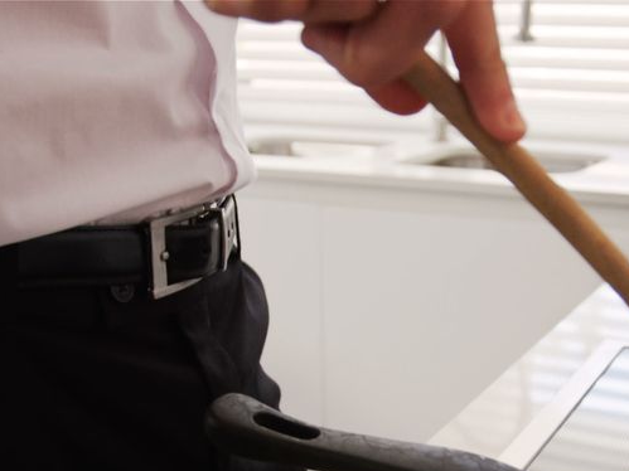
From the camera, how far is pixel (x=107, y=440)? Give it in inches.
39.8 in
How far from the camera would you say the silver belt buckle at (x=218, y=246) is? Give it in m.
1.035 m
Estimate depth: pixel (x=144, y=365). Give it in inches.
39.5 in
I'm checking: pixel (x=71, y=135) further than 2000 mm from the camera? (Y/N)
N
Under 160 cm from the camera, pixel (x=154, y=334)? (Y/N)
Y
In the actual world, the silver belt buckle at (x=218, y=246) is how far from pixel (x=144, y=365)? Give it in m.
0.087 m
